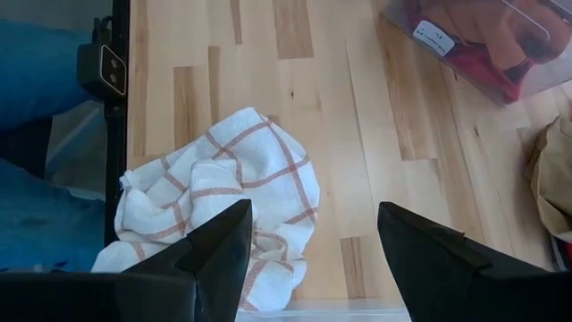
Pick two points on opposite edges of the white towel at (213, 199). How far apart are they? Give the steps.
Actual size ≈ 21.3 cm
Edges: (122, 176), (314, 225)
Size in pixels = √((314 − 122)² + (225 − 176)²) = 198 px
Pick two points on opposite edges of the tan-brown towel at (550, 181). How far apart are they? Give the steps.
Actual size ≈ 12.5 cm
Edges: (550, 124), (550, 233)
Size in pixels = 233 − 124 = 109 px
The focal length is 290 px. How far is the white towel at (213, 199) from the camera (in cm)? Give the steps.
Depth = focal length × actual size / size in pixels = 290 × 21.3 / 198 = 31.2 cm
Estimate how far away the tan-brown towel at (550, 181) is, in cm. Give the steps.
Depth = focal length × actual size / size in pixels = 290 × 12.5 / 109 = 33.3 cm
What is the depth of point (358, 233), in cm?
32.4
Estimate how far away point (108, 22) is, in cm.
36.6
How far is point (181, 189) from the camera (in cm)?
29.5
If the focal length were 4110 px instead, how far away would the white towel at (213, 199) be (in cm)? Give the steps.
Depth = focal length × actual size / size in pixels = 4110 × 21.3 / 198 = 442.1 cm
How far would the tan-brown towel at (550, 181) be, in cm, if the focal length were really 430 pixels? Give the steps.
Depth = focal length × actual size / size in pixels = 430 × 12.5 / 109 = 49.3 cm
